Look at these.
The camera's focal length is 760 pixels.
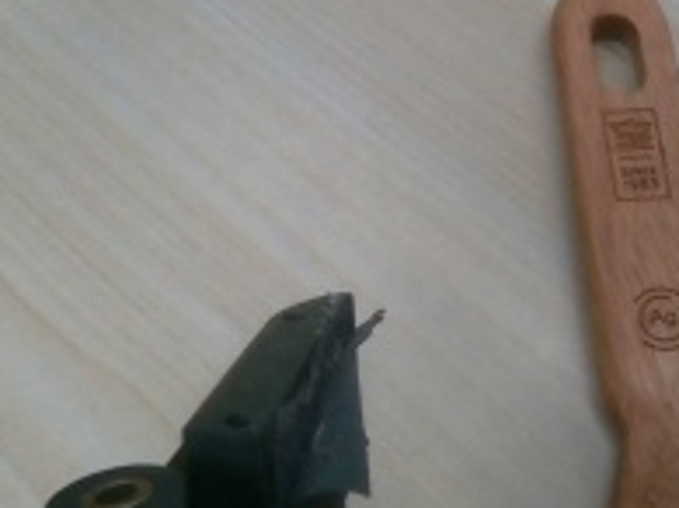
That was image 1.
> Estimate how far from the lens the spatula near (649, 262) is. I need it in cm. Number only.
13.1
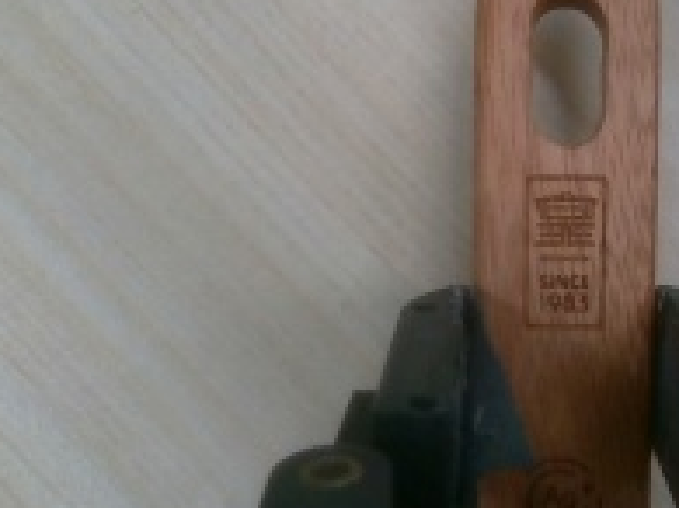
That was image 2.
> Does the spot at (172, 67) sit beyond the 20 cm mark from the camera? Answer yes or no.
No
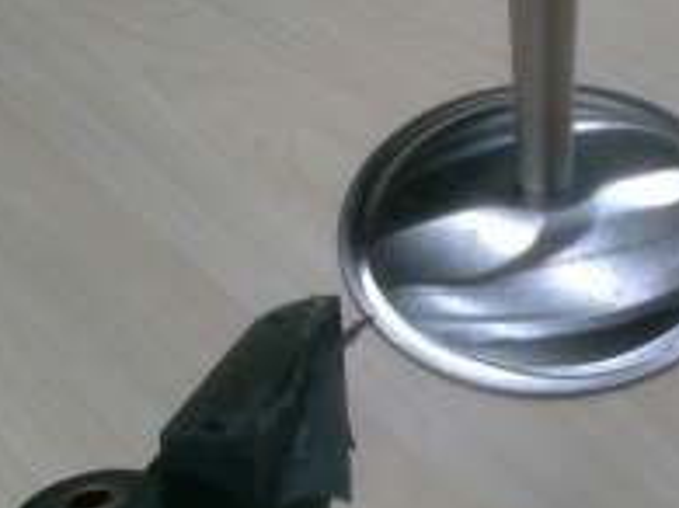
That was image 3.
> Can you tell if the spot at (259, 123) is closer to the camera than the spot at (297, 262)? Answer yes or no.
No
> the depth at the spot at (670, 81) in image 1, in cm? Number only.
14.9
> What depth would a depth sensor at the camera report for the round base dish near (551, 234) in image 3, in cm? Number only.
25.6
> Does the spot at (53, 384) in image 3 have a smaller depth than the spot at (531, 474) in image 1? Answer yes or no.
No
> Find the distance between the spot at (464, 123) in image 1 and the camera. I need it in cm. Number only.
15.9
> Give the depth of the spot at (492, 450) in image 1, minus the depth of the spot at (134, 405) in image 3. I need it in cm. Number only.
-12.1
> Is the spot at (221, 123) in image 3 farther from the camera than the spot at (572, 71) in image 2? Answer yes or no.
Yes
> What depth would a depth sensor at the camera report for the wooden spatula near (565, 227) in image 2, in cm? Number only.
8.9
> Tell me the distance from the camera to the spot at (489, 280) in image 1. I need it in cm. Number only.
14.5
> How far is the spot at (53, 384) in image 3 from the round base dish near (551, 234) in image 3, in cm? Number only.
17.1
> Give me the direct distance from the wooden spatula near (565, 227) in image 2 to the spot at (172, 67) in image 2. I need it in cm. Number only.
7.3
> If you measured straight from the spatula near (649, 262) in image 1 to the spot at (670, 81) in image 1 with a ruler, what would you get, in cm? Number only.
4.3
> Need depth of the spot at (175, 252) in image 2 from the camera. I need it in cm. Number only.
13.1
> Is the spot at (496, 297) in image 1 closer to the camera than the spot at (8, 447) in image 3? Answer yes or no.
Yes
